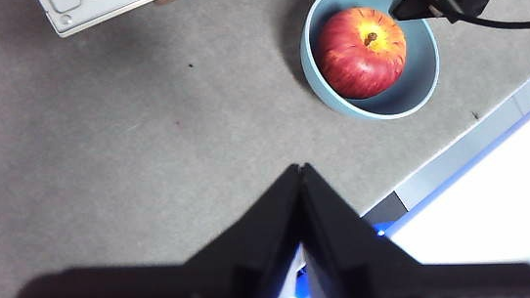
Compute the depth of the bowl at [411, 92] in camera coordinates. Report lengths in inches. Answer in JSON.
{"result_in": 14.9}
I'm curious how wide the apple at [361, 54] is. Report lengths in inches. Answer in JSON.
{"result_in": 2.8}
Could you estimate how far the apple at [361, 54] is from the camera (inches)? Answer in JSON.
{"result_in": 13.6}
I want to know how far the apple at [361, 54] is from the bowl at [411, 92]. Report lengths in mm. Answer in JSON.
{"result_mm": 64}
